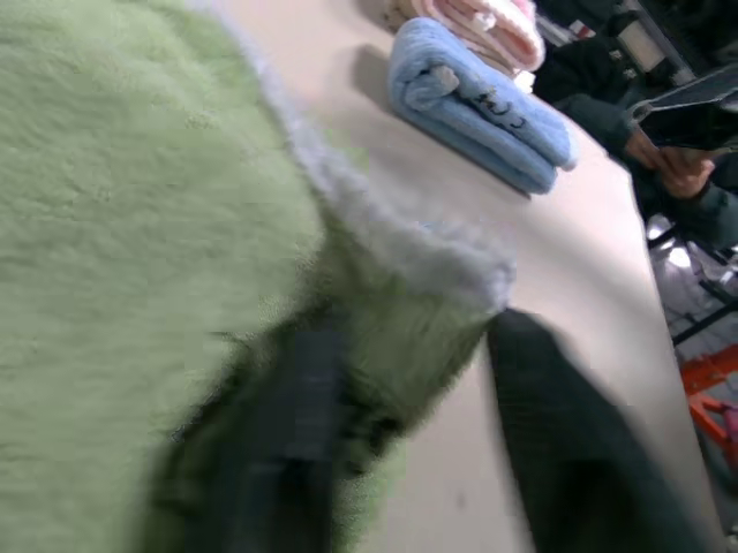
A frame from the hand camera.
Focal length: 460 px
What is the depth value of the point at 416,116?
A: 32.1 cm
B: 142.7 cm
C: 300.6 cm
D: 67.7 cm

A

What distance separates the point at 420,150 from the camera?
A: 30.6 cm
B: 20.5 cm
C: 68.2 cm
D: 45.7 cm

A

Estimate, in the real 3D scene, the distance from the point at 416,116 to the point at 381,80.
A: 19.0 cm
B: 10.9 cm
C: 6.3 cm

C

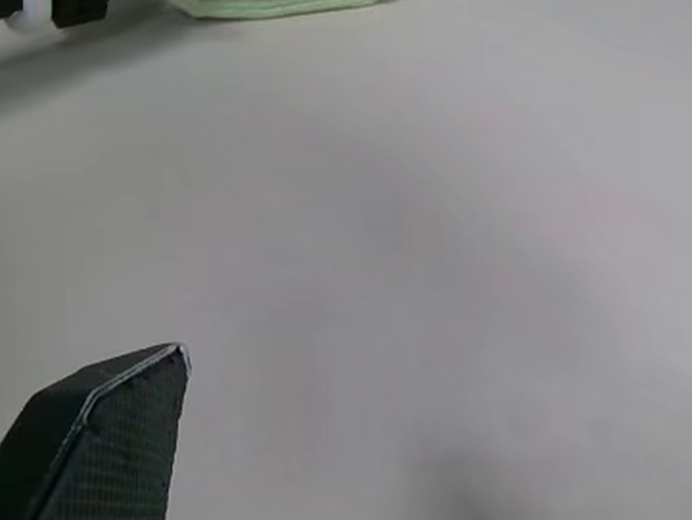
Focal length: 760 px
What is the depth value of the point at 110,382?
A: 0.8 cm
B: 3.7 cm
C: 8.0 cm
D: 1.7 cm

C

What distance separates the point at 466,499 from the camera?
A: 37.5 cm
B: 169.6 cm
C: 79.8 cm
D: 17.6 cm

D

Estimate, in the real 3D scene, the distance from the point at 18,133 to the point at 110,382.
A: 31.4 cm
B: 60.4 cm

A

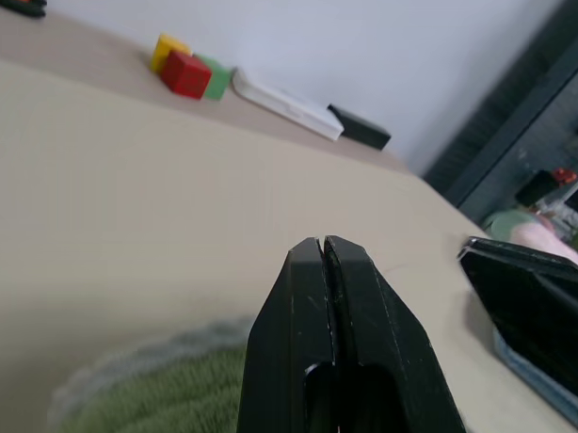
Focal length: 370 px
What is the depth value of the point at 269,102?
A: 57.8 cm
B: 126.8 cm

A

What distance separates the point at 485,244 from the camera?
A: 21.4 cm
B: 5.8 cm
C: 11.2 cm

C

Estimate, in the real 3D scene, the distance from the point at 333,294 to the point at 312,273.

0.6 cm.

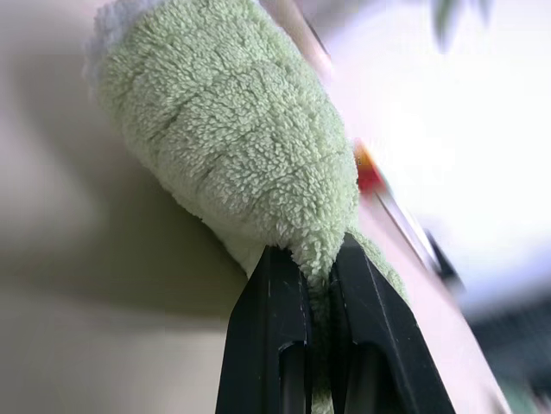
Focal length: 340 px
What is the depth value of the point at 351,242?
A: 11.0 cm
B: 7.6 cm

B

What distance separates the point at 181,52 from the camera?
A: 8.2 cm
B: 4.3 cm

A

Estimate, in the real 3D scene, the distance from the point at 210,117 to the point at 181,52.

1.9 cm.

